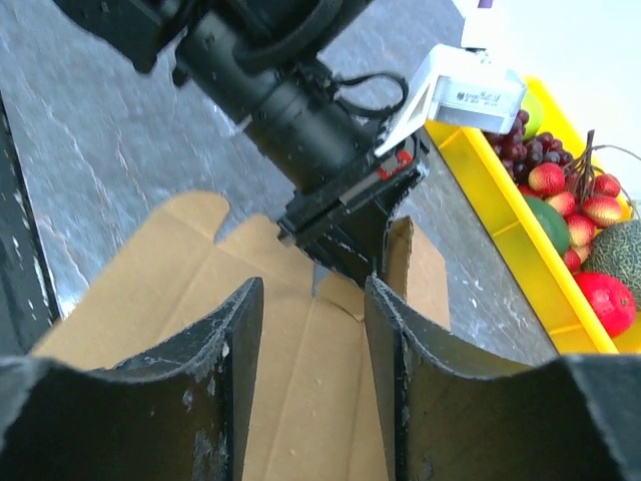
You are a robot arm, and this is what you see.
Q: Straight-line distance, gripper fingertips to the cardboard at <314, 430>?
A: 174 mm
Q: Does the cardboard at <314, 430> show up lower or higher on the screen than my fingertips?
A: lower
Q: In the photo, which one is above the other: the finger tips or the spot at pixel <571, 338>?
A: the finger tips
